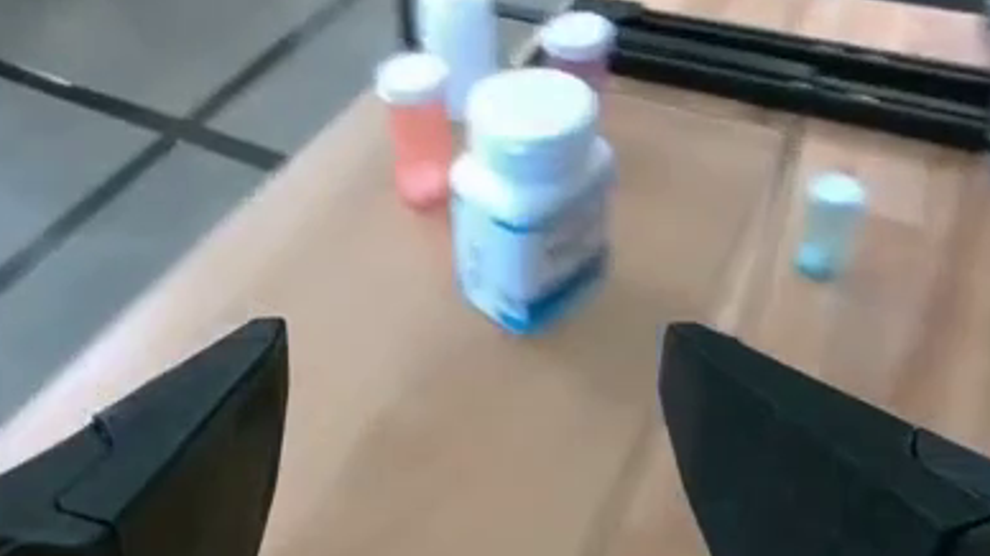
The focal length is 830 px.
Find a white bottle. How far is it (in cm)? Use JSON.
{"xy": [531, 174], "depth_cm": 25.3}
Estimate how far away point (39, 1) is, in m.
2.873
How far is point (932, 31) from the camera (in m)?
0.647
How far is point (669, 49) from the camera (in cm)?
65.3
